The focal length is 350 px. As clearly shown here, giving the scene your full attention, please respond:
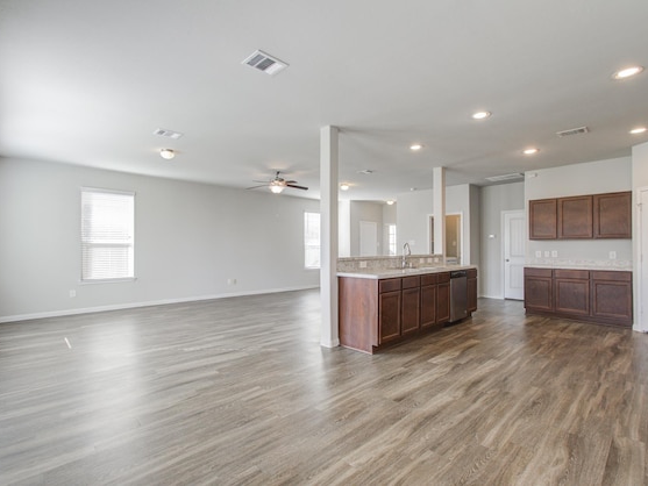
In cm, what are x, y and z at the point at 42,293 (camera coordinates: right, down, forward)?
(-485, 87, 593)

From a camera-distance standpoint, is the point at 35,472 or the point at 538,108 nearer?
the point at 35,472

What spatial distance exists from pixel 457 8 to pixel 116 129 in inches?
160

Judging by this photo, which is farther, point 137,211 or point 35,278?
point 137,211

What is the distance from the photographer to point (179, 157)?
572 centimetres

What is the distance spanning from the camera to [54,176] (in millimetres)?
6068

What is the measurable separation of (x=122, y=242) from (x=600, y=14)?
7540mm

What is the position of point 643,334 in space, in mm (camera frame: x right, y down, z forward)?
(4449, 1270, 4963)

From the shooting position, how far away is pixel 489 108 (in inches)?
147

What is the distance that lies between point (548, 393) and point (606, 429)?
22.7 inches

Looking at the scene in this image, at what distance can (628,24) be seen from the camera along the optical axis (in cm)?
233

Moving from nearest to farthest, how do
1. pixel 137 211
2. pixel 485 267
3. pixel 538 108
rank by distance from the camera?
pixel 538 108, pixel 137 211, pixel 485 267

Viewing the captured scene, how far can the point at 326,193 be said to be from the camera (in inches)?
171

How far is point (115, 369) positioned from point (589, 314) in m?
6.72

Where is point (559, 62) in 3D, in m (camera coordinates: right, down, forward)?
(1.85, -1.43, 2.80)

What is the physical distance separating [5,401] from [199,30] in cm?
325

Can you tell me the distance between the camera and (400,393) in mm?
2963

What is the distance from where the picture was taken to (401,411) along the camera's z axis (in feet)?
8.68

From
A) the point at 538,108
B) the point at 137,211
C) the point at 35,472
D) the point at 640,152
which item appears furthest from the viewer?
the point at 137,211

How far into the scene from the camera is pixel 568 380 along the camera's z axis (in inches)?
128

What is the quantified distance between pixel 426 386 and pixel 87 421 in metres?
2.67

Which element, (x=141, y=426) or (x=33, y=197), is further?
(x=33, y=197)

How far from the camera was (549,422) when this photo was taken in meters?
2.49
